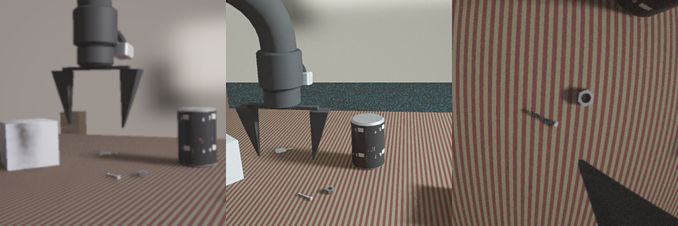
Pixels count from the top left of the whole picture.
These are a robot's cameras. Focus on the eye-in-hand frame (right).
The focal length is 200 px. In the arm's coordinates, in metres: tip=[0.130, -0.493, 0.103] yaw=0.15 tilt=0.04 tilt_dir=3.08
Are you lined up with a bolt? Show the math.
Bolt: at (544, 118)
Where the gripper would land: (519, 123)
Error right in the image ≈ 0.028 m
Error up in the image ≈ 0.008 m
Image right, in the arm's axes = (cos(yaw), sin(yaw)) = (cos(0.15), sin(0.15)) = (0.989, 0.149)
Image up, in the arm's axes = (-sin(yaw), cos(yaw)) = (-0.149, 0.989)
Move = error right * image right + error up * image up = 0.028 * (0.989, 0.149) + 0.008 * (-0.149, 0.989) = (0.027, 0.012) m
New position = tip + move = (0.130, -0.493) + (0.027, 0.012) = (0.157, -0.481) m
Distance to move = sqrt(0.027^2 + 0.012^2) = 0.030 m
Lined up (within 0.02 m)? 0.030 >= 0.02, so no
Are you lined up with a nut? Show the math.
Nut: at (589, 99)
Where the gripper would land: (519, 123)
Error right in the image ≈ 0.076 m
Error up in the image ≈ 0.029 m
Image right, in the arm's axes = (cos(yaw), sin(yaw)) = (cos(0.15), sin(0.15)) = (0.989, 0.149)
Image up, in the arm's axes = (-sin(yaw), cos(yaw)) = (-0.149, 0.989)
Move = error right * image right + error up * image up = 0.076 * (0.989, 0.149) + 0.029 * (-0.149, 0.989) = (0.071, 0.040) m
New position = tip + move = (0.130, -0.493) + (0.071, 0.040) = (0.201, -0.453) m
Distance to move = sqrt(0.071^2 + 0.040^2) = 0.081 m
Lined up (within 0.02 m)? 0.081 >= 0.02, so no
